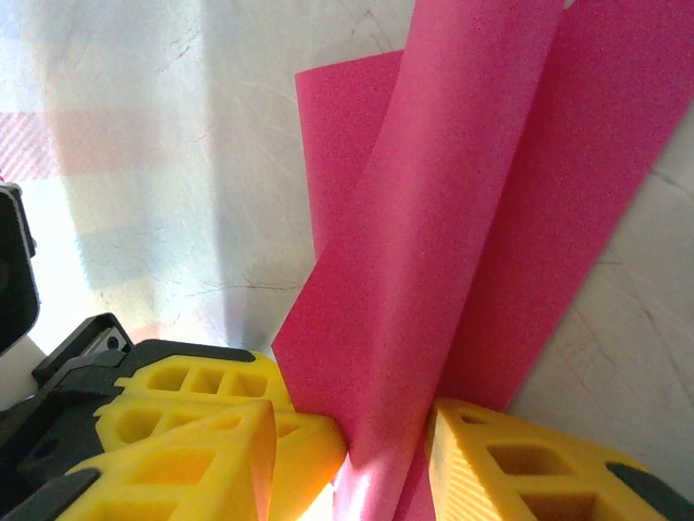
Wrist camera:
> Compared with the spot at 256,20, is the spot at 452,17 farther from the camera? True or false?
false
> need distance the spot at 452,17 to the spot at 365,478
9.9 centimeters
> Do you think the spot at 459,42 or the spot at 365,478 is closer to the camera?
the spot at 459,42
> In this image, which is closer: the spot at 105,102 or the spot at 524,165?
the spot at 524,165
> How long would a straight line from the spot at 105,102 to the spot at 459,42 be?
19.6 centimeters
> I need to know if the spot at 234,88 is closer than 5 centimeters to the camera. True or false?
false
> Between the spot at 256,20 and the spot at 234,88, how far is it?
2.1 centimeters
